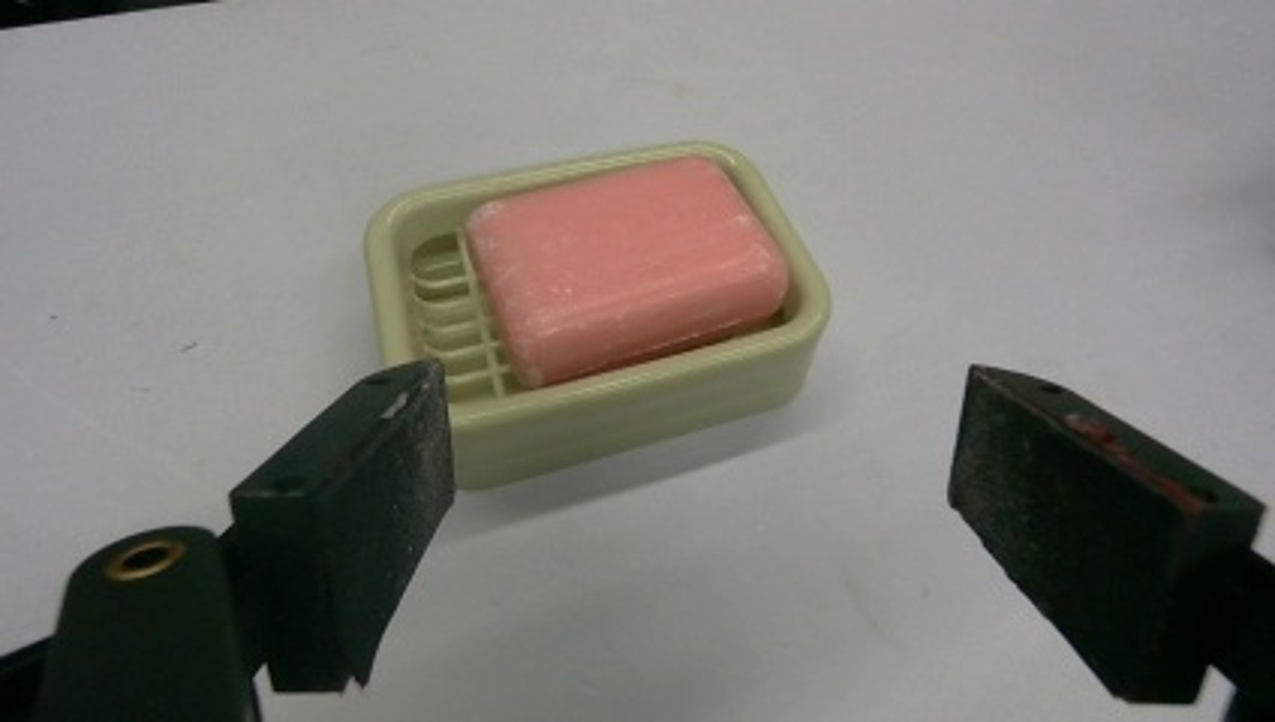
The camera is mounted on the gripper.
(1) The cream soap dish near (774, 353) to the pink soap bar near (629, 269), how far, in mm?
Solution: 44mm
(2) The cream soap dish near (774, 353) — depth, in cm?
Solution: 17.4cm
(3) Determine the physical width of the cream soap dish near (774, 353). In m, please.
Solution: 0.121m
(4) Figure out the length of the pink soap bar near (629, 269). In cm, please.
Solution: 7.5cm
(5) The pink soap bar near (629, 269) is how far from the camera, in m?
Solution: 0.168m
